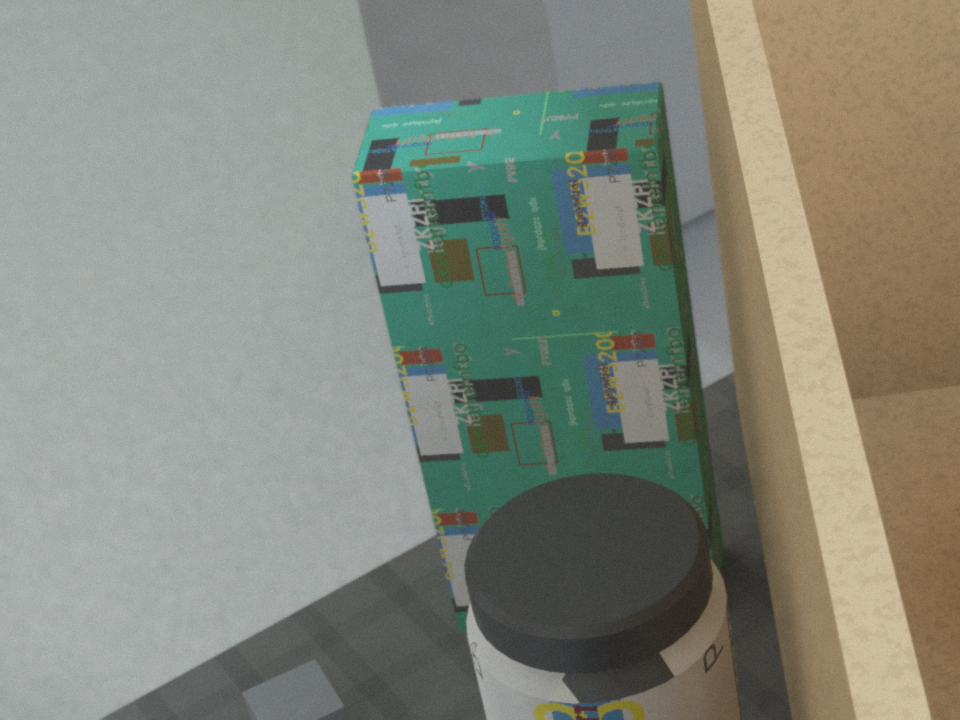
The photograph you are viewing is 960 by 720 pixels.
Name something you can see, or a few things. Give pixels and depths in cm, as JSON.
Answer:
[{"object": "box", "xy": [536, 300], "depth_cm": 56.7}]

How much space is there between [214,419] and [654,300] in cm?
168.3

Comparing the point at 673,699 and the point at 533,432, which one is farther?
the point at 533,432

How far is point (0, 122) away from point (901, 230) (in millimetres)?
2392

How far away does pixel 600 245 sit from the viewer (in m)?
0.554

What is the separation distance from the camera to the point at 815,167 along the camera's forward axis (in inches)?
25.69

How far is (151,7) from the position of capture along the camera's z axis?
3129mm

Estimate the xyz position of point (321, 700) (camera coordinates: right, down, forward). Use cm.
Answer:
(-4.7, 10.1, 59.9)

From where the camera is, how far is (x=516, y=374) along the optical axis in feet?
1.915

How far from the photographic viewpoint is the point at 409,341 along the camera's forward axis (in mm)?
581

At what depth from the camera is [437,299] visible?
1.873 feet

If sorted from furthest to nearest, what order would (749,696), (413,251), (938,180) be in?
(938,180), (749,696), (413,251)

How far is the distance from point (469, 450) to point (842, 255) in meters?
0.154

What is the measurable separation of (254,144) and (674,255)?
2.191 metres

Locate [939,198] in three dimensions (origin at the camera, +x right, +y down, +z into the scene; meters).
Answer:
(0.150, -0.053, 0.659)

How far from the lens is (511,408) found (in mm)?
591

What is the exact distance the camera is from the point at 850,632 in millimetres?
309

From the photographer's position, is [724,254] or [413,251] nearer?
[413,251]
